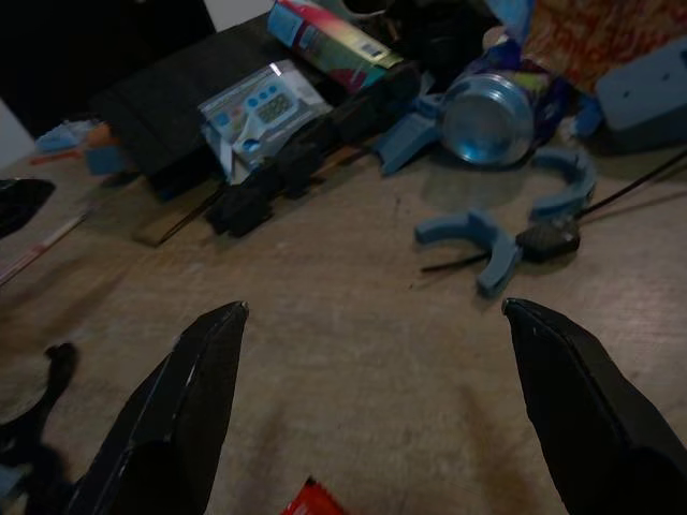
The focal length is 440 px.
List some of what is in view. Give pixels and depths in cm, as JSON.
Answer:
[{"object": "crushed can", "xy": [488, 117], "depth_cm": 25.7}]

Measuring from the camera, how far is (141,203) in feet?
1.331

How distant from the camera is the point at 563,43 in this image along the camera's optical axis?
26.8 cm

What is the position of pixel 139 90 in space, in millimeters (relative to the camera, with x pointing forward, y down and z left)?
(394, -145, 189)

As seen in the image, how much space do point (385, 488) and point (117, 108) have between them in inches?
14.95

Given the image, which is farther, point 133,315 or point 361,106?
point 361,106

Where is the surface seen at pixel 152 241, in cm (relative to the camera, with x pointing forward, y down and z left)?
(33.1, -0.6, 14.8)

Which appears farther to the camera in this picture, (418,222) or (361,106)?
(361,106)

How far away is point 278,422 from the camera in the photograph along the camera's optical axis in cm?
18.0

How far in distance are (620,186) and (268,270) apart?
0.205 metres

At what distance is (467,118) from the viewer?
0.266 meters

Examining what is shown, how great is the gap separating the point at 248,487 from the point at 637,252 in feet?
0.629

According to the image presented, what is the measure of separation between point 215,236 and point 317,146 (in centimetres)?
9.9

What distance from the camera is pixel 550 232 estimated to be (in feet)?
0.683

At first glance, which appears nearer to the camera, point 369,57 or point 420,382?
point 420,382

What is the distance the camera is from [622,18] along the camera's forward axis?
0.263 m

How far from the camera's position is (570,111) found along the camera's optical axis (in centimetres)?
30.5

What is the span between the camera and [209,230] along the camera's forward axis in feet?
1.074
